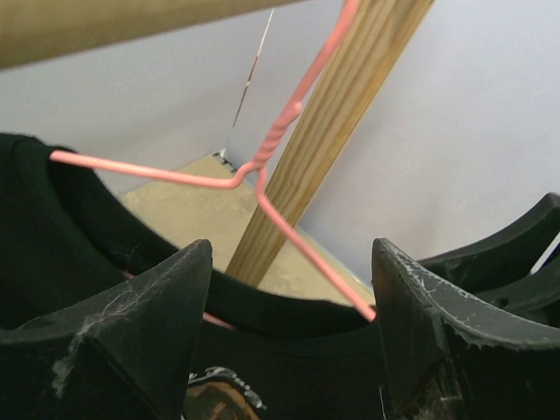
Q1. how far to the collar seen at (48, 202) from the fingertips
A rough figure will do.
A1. roughly 5 inches

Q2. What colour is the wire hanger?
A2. The wire hanger is pink.

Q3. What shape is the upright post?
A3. The post is a long, straight beam with flat sides.

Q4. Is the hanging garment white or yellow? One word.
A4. Black

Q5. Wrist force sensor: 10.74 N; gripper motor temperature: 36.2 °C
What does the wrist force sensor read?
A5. The wrist force sensor reads 10.74 N.

